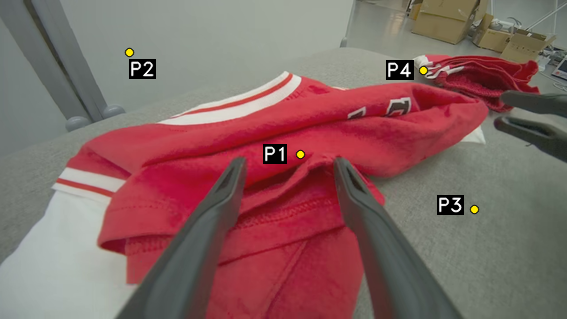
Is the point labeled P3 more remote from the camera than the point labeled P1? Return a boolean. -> True
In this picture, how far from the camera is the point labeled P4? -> 35.0 cm.
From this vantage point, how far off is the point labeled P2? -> 41.2 cm.
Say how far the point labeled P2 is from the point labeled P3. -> 57.7 cm.
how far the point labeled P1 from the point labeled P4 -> 34.5 cm.
